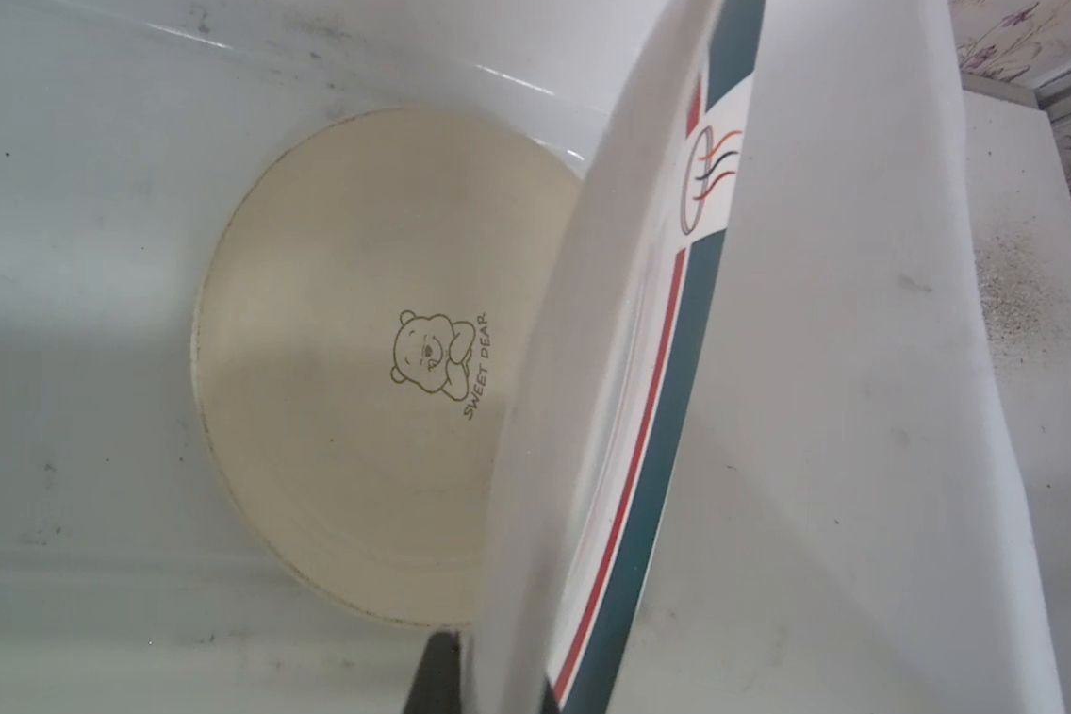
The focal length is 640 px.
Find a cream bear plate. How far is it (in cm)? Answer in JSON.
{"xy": [378, 272], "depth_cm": 26.2}
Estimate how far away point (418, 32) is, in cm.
30.0
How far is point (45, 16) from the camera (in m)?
0.25
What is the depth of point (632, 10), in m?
0.28
